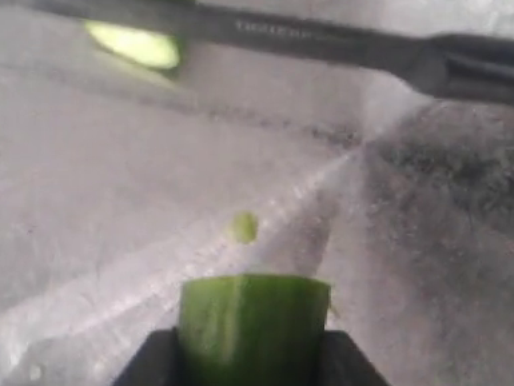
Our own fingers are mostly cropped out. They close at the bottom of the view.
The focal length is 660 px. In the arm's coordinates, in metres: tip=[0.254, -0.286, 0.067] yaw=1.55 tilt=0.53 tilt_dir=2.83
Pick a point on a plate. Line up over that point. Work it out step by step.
Plate: at (15, 246)
Spot straight below the gripper: (248, 379)
Offset right in the picture ≈ -0.048 m
Offset up in the picture ≈ 0.026 m
Picture right, in the arm's axes = (cos(yaw), sin(yaw)) = (cos(1.55), sin(1.55)) = (0.021, 1.000)
Picture up, in the arm's axes = (-sin(yaw), cos(yaw)) = (-1.000, 0.021)
Move = offset right × picture right + offset up × picture up = -0.048 × (0.021, 1.000) + 0.026 × (-1.000, 0.021) = (-0.027, -0.047) m
New position = tip + move = (0.254, -0.286) + (-0.027, -0.047) = (0.227, -0.333) m
Length of the move = √((-0.027)² + (-0.047)²) = 0.054 m
Lined up to begin with (within 0.02 m)? 0.054 ≥ 0.02, so no
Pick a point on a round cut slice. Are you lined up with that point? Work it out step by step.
Round cut slice: at (140, 47)
Spot straight below the gripper: (248, 379)
Offset right in the picture ≈ -0.020 m
Offset up in the picture ≈ 0.069 m
Picture right, in the arm's axes = (cos(yaw), sin(yaw)) = (cos(1.55), sin(1.55)) = (0.021, 1.000)
Picture up, in the arm's axes = (-sin(yaw), cos(yaw)) = (-1.000, 0.021)
Move = offset right × picture right + offset up × picture up = -0.020 × (0.021, 1.000) + 0.069 × (-1.000, 0.021) = (-0.069, -0.019) m
New position = tip + move = (0.254, -0.286) + (-0.069, -0.019) = (0.185, -0.305) m
Length of the move = √((-0.069)² + (-0.019)²) = 0.072 m
Lined up (within 0.02 m)? 0.072 ≥ 0.02, so no
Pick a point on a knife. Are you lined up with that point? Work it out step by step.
Knife: at (322, 40)
Spot straight below the gripper: (248, 379)
Offset right in the picture ≈ 0.022 m
Offset up in the picture ≈ 0.076 m
Picture right, in the arm's axes = (cos(yaw), sin(yaw)) = (cos(1.55), sin(1.55)) = (0.021, 1.000)
Picture up, in the arm's axes = (-sin(yaw), cos(yaw)) = (-1.000, 0.021)
Move = offset right × picture right + offset up × picture up = 0.022 × (0.021, 1.000) + 0.076 × (-1.000, 0.021) = (-0.076, 0.024) m
New position = tip + move = (0.254, -0.286) + (-0.076, 0.024) = (0.178, -0.262) m
Length of the move = √((-0.076)² + 0.024²) = 0.080 m
Lined up (within 0.02 m)? 0.080 ≥ 0.02, so no
